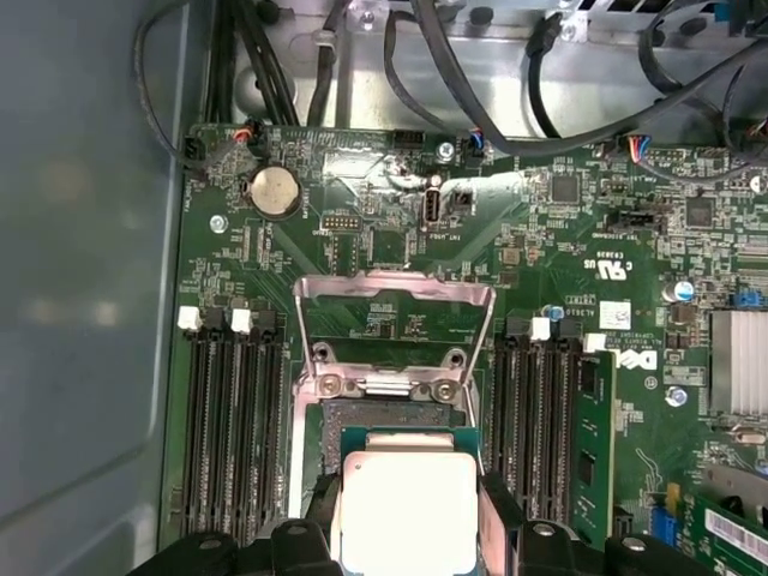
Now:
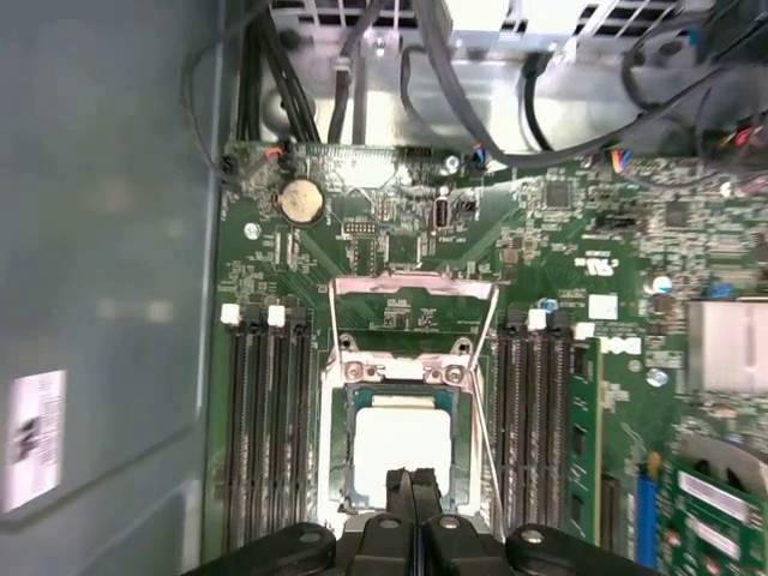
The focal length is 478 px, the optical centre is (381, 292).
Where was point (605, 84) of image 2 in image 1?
[619, 65]
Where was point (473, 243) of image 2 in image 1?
[468, 240]
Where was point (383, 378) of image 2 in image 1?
[364, 393]
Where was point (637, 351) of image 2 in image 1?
[653, 365]
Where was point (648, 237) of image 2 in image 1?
[667, 236]
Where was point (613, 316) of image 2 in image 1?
[627, 325]
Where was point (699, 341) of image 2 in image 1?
[724, 356]
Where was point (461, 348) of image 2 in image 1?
[453, 360]
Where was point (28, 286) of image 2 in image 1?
out of view
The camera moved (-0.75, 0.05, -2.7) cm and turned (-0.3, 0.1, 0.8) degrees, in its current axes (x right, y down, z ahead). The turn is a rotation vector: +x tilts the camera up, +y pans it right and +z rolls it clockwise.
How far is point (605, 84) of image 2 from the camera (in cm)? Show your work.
Match in image 1: (619, 65)
Lens distortion: small
With the camera's turn undone = (619, 65) rotated by (0.3, -0.1, -0.8) degrees = (615, 59)
Shift in y = 59 - 84 = -25 px
Pixels from centre = 59 - 292 = -233 px
Depth = (focal length × move down - pixels from centre × move ahead) / shift = (478 × 0.05 - (-233) × (-2.7)) / (-25) = (23.9 - 629.1) / (-25) = -605.2 / (-25) = 24.2 cm
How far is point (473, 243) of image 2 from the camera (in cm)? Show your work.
Match in image 1: (468, 240)
Lens distortion: small
With the camera's turn undone = (468, 240) rotated by (0.3, -0.1, -0.8) degrees = (466, 236)
Shift in x = 466 - 473 = -7 px, too small to triangulate
Estimated depth ≈ 22.9 cm
